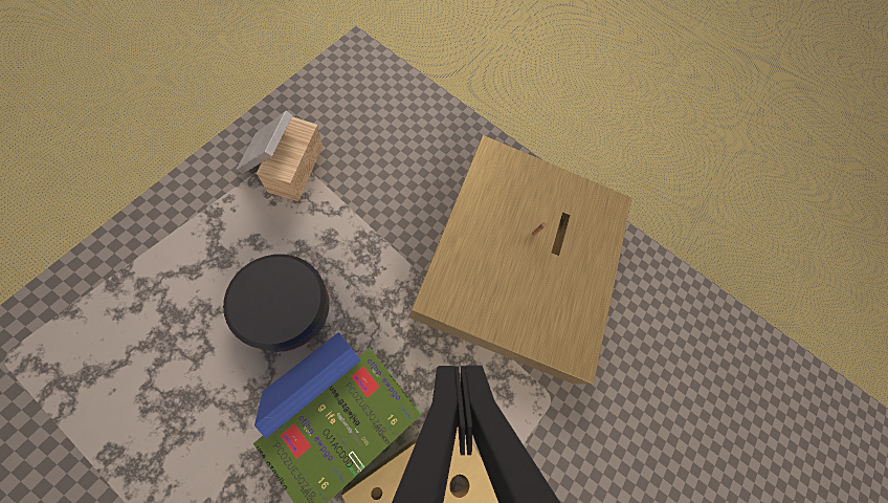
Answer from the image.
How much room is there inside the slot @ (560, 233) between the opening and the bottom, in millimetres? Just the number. 14
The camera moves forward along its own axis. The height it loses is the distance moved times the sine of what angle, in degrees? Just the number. 69
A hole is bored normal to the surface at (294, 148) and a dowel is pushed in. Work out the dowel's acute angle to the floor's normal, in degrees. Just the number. 0
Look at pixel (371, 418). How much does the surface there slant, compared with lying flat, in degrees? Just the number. 0
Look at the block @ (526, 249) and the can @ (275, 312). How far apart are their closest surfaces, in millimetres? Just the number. 76
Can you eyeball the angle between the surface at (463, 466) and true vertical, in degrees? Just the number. 90
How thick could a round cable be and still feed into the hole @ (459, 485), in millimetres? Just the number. 17
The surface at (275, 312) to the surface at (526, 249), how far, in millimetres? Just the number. 239
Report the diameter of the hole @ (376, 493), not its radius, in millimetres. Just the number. 9
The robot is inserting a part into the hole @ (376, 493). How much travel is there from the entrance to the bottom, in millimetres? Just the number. 10
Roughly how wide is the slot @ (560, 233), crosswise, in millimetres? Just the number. 9
